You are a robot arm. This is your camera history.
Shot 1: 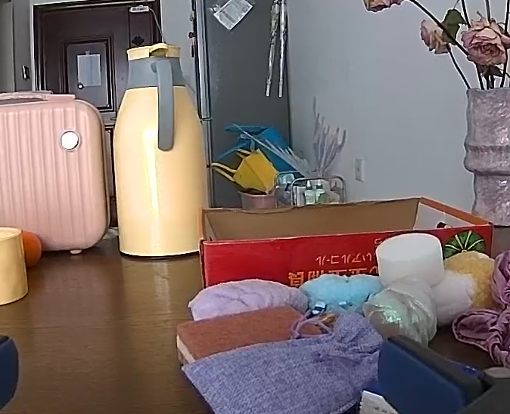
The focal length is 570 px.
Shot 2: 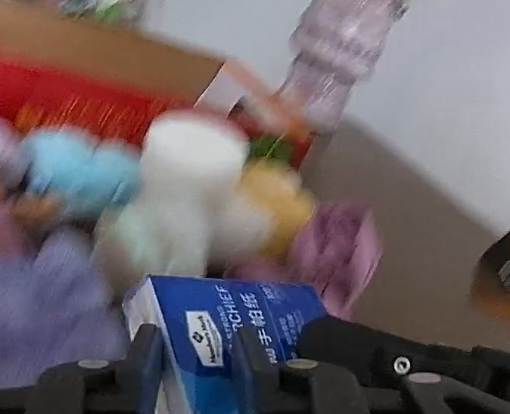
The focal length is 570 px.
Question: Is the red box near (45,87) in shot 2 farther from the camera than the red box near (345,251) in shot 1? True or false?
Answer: False.

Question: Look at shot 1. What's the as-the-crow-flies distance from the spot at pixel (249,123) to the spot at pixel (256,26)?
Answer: 0.61 m.

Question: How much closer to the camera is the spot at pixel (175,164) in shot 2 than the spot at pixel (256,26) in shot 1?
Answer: 3.07 m.

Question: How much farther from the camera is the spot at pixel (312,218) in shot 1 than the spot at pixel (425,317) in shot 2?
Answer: 0.37 m.

